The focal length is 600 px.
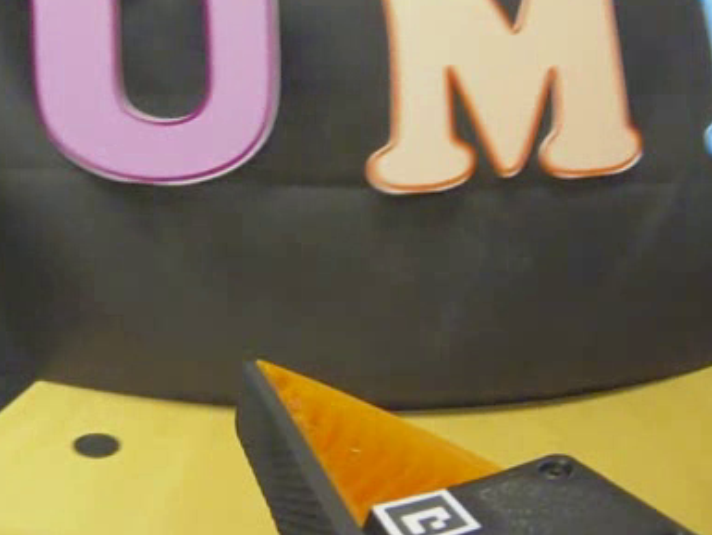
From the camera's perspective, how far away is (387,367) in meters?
0.73

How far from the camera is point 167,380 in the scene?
28.23 inches

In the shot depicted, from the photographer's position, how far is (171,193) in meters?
0.62

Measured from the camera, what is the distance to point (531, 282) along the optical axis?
2.347 feet

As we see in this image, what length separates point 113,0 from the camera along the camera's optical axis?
532 mm

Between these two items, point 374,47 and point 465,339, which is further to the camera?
point 465,339

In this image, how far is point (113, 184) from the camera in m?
0.61

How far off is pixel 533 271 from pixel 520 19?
0.32 metres

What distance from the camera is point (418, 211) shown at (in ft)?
2.16

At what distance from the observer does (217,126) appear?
59.1 centimetres

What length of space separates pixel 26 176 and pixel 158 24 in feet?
0.83

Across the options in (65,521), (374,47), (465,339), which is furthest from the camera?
(465,339)

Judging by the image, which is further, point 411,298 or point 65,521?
point 411,298

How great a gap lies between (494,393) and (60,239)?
1.965 ft

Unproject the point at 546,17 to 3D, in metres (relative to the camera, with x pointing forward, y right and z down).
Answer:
(0.605, 0.242, -0.286)

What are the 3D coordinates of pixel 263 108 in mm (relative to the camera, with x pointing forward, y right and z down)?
(589, -93, -186)

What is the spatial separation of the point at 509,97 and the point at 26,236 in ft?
1.93

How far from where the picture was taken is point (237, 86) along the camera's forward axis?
0.58 metres

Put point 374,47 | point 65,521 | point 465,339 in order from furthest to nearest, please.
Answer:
point 465,339, point 374,47, point 65,521

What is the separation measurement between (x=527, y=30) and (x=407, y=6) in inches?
5.78

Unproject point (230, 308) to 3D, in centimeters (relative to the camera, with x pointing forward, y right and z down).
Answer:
(68.1, -14.3, 5.4)

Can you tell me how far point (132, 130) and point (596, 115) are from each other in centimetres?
54.4

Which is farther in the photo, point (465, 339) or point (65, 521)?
point (465, 339)
